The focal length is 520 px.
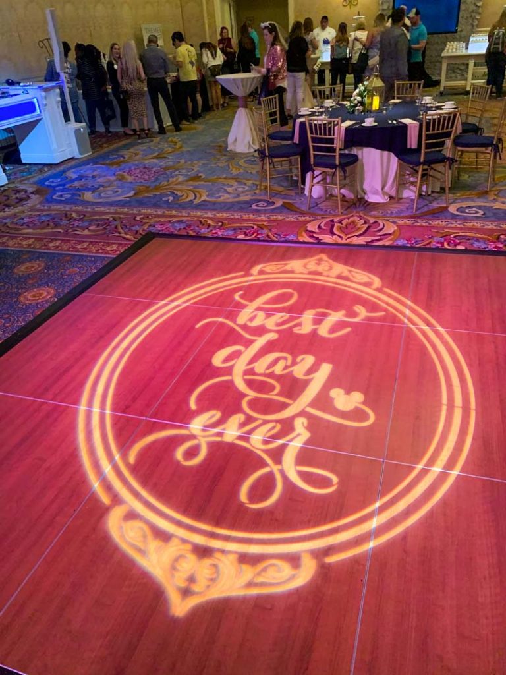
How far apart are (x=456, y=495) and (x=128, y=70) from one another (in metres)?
8.39

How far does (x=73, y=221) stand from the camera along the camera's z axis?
5.35 metres

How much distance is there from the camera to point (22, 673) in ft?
5.37

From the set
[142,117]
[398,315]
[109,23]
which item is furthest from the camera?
[109,23]

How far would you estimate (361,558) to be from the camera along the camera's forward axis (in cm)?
190

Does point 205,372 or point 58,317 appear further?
point 58,317

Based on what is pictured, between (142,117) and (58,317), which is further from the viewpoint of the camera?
(142,117)

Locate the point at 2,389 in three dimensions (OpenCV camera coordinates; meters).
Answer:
(-1.39, 0.29, 2.91)

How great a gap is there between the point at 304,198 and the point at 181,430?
3.69 m

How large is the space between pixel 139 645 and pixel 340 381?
157cm

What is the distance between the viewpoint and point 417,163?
189 inches

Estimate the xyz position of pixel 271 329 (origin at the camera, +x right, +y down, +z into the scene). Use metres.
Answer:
(0.12, -0.05, 3.26)

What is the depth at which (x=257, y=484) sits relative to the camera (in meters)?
2.22

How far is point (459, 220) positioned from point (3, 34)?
759 cm

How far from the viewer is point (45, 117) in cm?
740

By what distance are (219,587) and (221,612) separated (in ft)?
0.30

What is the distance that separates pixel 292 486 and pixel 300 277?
6.53 ft

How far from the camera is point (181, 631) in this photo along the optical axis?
1721 mm

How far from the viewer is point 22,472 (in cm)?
236

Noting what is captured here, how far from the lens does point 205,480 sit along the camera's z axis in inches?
89.1

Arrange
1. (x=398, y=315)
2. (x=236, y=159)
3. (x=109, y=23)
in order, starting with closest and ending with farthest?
(x=398, y=315) < (x=236, y=159) < (x=109, y=23)

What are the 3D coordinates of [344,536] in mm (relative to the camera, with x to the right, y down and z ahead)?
(346, 754, 1983)

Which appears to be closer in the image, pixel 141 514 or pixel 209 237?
pixel 141 514
